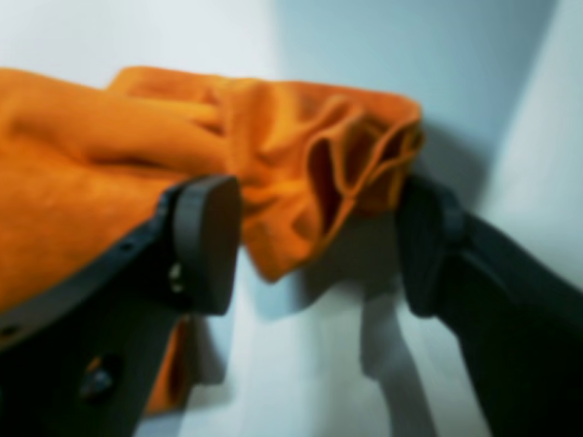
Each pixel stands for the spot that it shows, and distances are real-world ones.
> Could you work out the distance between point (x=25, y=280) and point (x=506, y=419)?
0.142m
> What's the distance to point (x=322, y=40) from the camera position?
0.166m
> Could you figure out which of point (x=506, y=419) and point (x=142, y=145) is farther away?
Point (x=142, y=145)
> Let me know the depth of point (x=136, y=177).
0.122m
